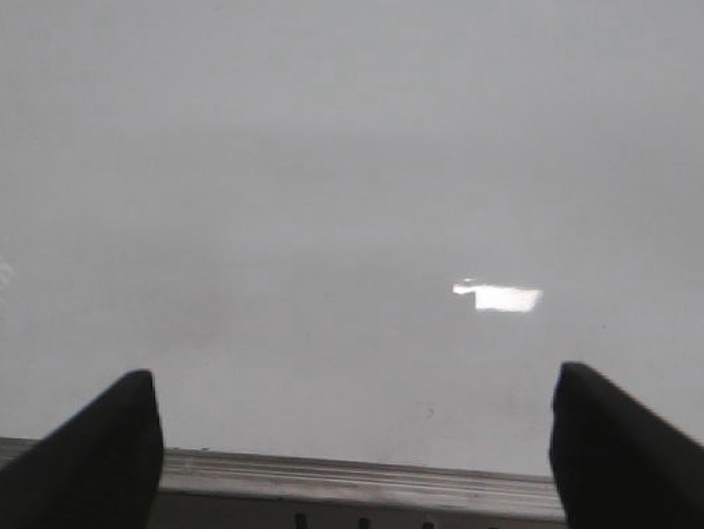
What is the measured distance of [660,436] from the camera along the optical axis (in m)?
0.090

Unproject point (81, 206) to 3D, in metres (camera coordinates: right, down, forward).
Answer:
(-0.126, -0.027, 0.316)

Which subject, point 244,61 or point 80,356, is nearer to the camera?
point 244,61

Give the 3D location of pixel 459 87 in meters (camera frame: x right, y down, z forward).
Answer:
(0.048, -0.079, 0.295)

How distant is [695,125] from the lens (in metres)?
0.291

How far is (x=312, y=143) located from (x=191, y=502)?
0.581ft

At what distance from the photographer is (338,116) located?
302mm

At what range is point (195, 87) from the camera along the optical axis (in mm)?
304

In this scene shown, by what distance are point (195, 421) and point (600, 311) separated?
0.195 m

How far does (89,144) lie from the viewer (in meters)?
0.312

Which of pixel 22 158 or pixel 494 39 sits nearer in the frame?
pixel 494 39

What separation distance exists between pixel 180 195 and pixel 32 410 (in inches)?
4.87

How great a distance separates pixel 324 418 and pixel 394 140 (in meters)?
0.133

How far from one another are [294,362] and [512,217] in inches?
4.76

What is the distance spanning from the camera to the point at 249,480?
0.321 m

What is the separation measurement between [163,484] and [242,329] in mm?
80

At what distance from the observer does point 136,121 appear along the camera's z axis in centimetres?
30.8

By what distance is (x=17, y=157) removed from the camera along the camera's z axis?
31.5 centimetres

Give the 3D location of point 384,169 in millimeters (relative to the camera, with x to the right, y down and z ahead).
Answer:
(15, -43, 304)

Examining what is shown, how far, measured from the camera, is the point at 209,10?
0.298m
